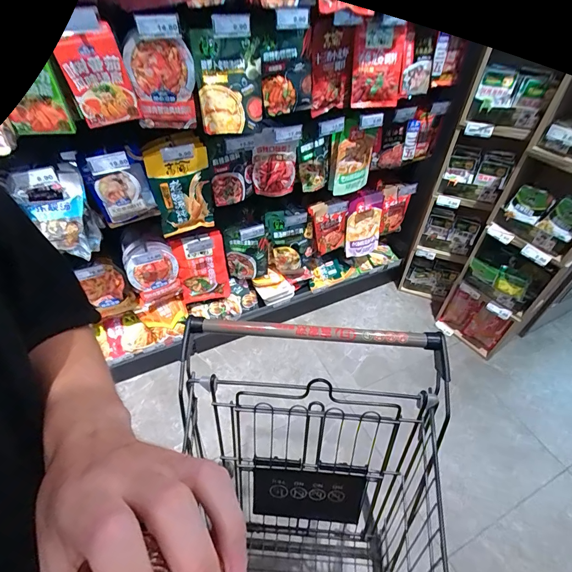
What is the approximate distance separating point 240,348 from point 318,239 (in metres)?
0.617

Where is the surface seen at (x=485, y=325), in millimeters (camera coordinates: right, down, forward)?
(916, 183, 1539)

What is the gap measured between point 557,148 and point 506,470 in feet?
3.628

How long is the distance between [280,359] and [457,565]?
0.898 meters

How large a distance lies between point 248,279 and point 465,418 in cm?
105.9

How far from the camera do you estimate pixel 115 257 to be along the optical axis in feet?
4.369

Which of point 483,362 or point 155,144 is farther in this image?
point 483,362

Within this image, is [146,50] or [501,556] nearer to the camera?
[146,50]

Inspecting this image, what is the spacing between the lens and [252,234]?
1305mm

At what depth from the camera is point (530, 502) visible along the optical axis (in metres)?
1.141

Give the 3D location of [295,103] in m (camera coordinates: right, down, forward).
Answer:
(0.030, -0.569, 1.045)

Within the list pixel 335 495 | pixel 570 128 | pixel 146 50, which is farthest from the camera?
pixel 570 128

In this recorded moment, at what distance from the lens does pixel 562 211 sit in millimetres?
1091

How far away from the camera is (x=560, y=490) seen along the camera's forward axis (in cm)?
116.8

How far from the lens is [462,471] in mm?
1229

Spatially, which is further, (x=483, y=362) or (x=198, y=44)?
(x=483, y=362)

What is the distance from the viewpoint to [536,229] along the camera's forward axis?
1.166 meters

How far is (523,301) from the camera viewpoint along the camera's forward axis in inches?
50.69

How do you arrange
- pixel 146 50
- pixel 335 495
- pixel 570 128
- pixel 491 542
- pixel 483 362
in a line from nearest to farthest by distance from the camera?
1. pixel 335 495
2. pixel 146 50
3. pixel 570 128
4. pixel 491 542
5. pixel 483 362

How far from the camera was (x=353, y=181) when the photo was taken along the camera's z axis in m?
1.355

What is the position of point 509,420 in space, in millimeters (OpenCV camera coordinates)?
(895, 539, 1342)

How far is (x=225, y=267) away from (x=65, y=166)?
65.6 cm

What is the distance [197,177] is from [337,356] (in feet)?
3.225
